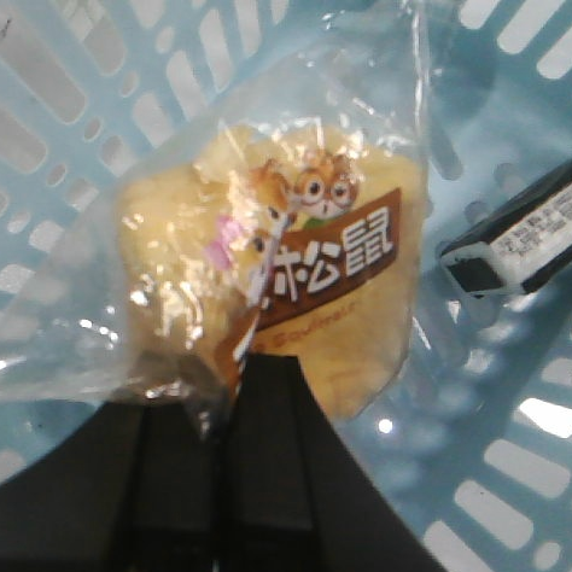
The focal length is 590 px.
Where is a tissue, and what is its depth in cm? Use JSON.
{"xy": [533, 228], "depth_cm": 20.7}
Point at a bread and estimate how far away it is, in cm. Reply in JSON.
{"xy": [324, 272], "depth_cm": 13.0}
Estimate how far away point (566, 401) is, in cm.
20.6
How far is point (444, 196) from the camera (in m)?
0.262
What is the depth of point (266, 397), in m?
0.098
